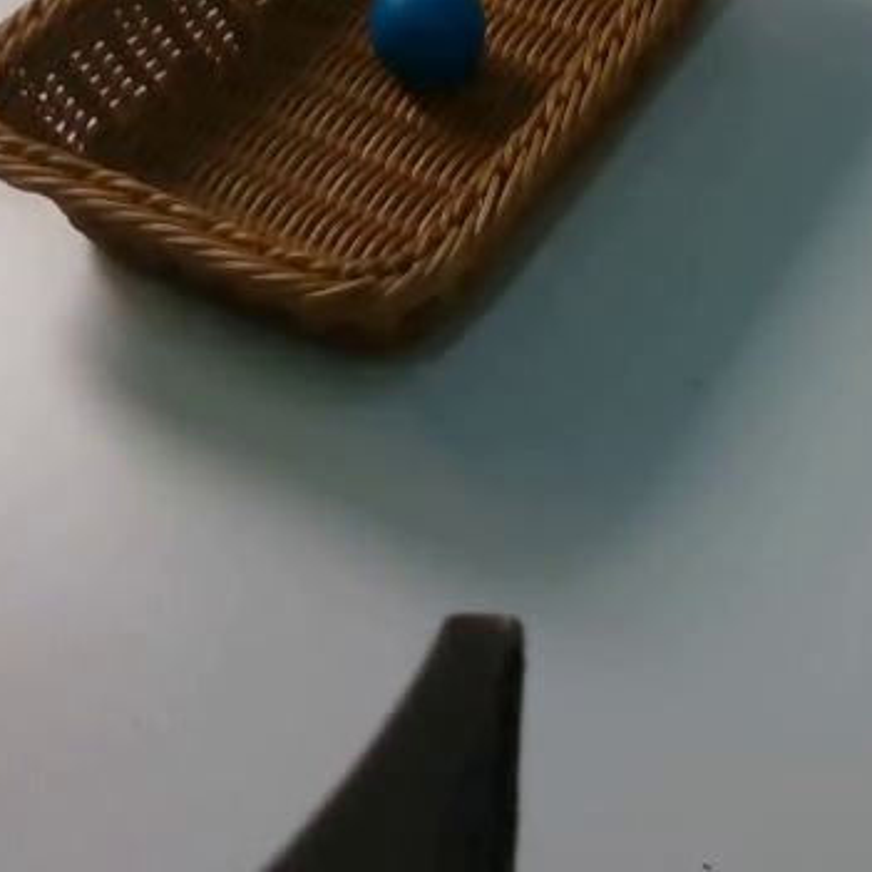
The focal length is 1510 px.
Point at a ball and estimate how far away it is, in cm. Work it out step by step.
Position in the image: (428, 23)
Opposite edges: (369, 33), (485, 25)
Apparent size = √((485 − 369)² + (33 − 25)²) = 116 px
True size ≈ 4.3 cm
Distance from the camera = focal length × true size ÷ apparent size = 1510 × 4.3 ÷ 116 = 56.0 cm
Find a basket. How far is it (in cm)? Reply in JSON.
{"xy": [299, 140], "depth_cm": 56.1}
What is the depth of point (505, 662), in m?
0.109
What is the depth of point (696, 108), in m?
0.582
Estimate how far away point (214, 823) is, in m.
0.400
